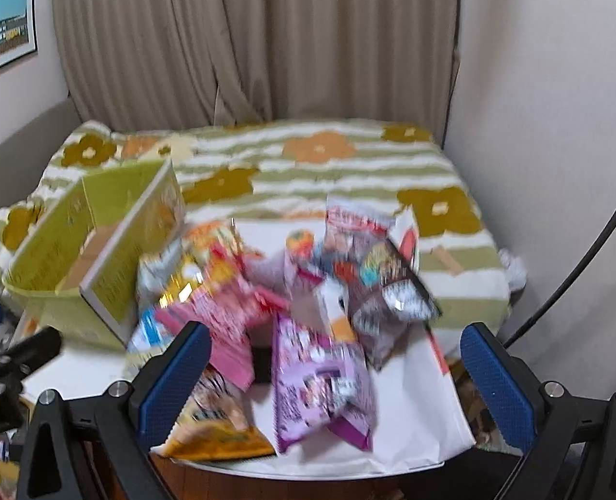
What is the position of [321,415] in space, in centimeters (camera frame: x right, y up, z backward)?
(0.9, -13.9, -22.2)

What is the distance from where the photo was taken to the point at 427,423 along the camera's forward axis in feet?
0.783

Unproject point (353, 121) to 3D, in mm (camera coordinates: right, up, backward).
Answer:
(204, 603, -1285)

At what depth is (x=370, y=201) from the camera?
0.847 m

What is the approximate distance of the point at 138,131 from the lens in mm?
1467

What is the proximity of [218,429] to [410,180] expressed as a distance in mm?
900

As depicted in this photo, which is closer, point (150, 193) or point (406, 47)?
point (150, 193)

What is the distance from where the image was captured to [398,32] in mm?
1060

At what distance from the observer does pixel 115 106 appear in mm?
1305

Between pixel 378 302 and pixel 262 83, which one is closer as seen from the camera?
pixel 378 302

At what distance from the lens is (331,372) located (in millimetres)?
247

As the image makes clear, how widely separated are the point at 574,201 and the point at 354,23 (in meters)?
1.180

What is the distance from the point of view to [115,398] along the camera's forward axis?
68 mm

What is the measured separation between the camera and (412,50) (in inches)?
42.82

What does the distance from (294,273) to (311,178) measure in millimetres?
673

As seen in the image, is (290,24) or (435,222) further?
(290,24)

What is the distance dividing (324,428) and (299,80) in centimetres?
139.4
